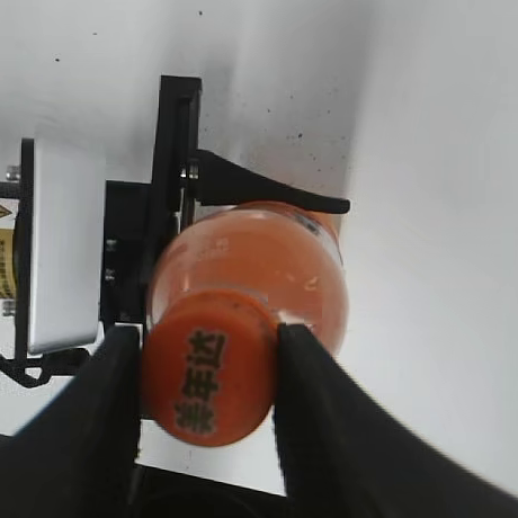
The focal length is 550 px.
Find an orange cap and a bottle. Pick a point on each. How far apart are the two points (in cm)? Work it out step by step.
Orange cap: at (210, 351), depth ~ 10.7 cm
Bottle: at (255, 267), depth ~ 14.2 cm
Offset across the image ~ 1.9 cm
Depth offset = 14.2 - 10.7 = 3.5 cm
Total distance = sqrt(offset across the image**2 + depth offset**2) = sqrt(1.9**2 + 3.5**2) = 4.0 cm
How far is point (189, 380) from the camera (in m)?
0.11
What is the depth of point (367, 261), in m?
0.34
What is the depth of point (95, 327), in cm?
17.2
